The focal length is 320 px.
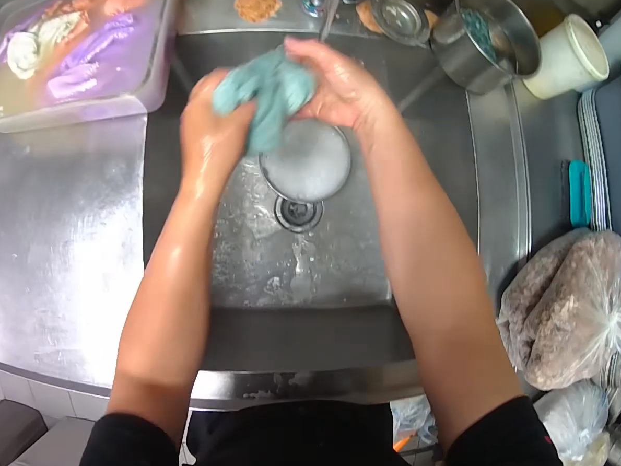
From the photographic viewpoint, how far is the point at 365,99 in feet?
1.015

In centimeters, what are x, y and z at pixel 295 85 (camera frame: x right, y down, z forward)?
(-1.4, -15.7, 31.7)

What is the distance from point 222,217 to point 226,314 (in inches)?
9.32

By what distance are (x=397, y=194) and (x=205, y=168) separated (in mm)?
188

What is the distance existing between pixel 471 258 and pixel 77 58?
531mm

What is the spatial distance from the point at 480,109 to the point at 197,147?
0.461m

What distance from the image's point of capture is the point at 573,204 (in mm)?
459

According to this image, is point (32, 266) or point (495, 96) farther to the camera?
point (495, 96)

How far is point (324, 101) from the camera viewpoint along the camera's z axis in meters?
0.355

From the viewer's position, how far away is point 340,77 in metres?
0.302

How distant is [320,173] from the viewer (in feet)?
2.216

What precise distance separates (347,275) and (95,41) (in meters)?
0.718

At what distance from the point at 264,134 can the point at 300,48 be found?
0.101m

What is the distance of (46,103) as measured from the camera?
30.2 cm

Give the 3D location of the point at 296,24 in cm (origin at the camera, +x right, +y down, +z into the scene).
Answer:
(-1.7, -33.6, 43.8)

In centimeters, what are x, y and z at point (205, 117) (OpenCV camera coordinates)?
(-9.7, -10.9, 27.5)

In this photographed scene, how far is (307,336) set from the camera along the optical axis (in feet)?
2.381

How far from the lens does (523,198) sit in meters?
0.471

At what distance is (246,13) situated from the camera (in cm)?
41.0

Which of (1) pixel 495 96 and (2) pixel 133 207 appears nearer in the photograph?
(2) pixel 133 207
